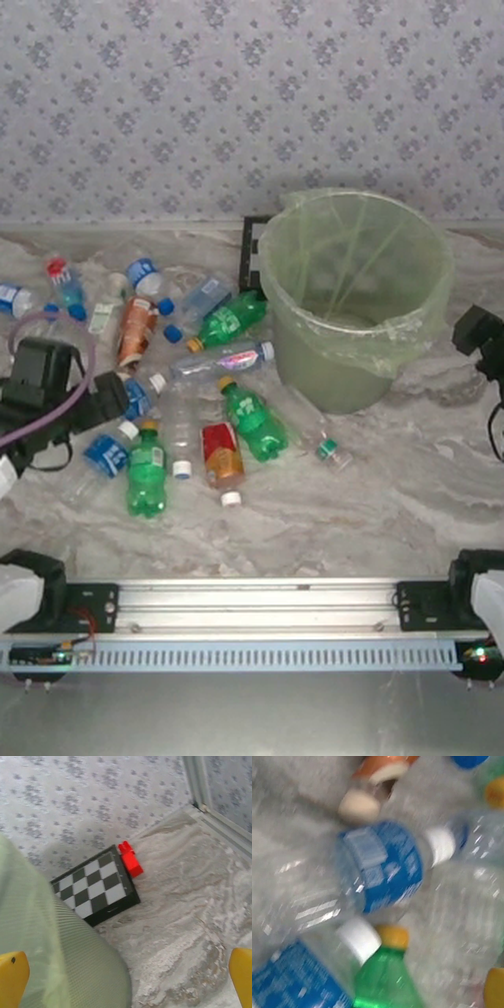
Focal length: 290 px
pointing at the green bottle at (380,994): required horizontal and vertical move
Adjust 3 centimeters to the right and 9 centimeters down.
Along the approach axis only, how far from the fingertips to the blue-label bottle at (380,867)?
It's 11 centimeters.
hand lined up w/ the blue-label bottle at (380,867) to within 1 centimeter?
No.
